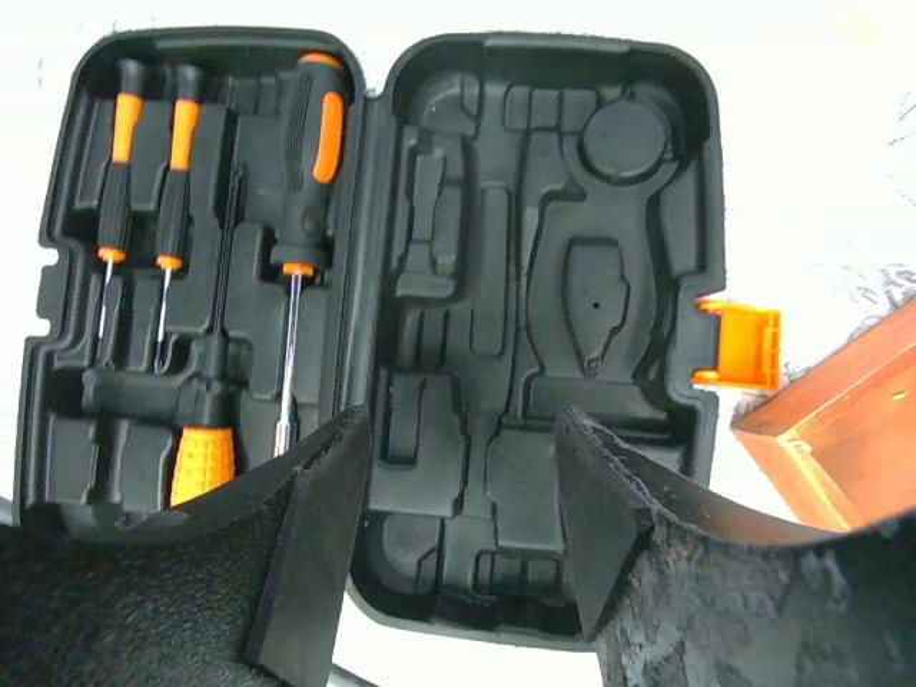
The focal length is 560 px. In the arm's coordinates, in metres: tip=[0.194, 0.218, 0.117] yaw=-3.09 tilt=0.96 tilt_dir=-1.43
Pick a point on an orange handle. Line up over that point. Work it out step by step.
Orange handle: at (201, 461)
Going straight down, the gripper lands at: (490, 410)
Error right in the picture ≈ -0.125 m
Error up in the picture ≈ -0.023 m
Picture right, in the arm's axes = (cos(yaw), sin(yaw)) = (cos(-3.09), sin(-3.09)) = (-0.999, -0.052)
Picture up, in the arm's axes = (-sin(yaw), cos(yaw)) = (0.052, -0.999)
Move = error right · picture right + error up · picture up = -0.125 · (-0.999, -0.052) + (-0.023) · (0.052, -0.999) = (0.124, 0.029) m
Target = tip + move = (0.194, 0.218) + (0.124, 0.029) = (0.318, 0.247) m
Distance to move = √(0.124² + 0.029²) = 0.127 m
Lined up before moving (within 0.02 m)? 0.127 ≥ 0.02, so no
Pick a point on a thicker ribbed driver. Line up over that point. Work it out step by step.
Thicker ribbed driver: at (312, 143)
Going straight down, the gripper lands at: (490, 410)
Error right in the picture ≈ -0.076 m
Error up in the picture ≈ 0.116 m
Picture right, in the arm's axes = (cos(yaw), sin(yaw)) = (cos(-3.09), sin(-3.09)) = (-0.999, -0.052)
Picture up, in the arm's axes = (-sin(yaw), cos(yaw)) = (0.052, -0.999)
Move = error right · picture right + error up · picture up = -0.076 · (-0.999, -0.052) + 0.116 · (0.052, -0.999) = (0.082, -0.112) m
Target = tip + move = (0.194, 0.218) + (0.082, -0.112) = (0.276, 0.106) m
Distance to move = √(0.082² + (-0.112)²) = 0.139 m
Lined up before moving (within 0.02 m)? 0.139 ≥ 0.02, so no
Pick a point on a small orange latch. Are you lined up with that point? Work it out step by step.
Small orange latch: at (737, 344)
Going straight down, the gripper lands at: (490, 410)
Error right in the picture ≈ 0.107 m
Error up in the picture ≈ 0.029 m
Picture right, in the arm's axes = (cos(yaw), sin(yaw)) = (cos(-3.09), sin(-3.09)) = (-0.999, -0.052)
Picture up, in the arm's axes = (-sin(yaw), cos(yaw)) = (0.052, -0.999)
Move = error right · picture right + error up · picture up = 0.107 · (-0.999, -0.052) + 0.029 · (0.052, -0.999) = (-0.105, -0.035) m
Target = tip + move = (0.194, 0.218) + (-0.105, -0.035) = (0.089, 0.183) m
Distance to move = √((-0.105)² + (-0.035)²) = 0.111 m
Lined up (within 0.02 m)? 0.111 ≥ 0.02, so no
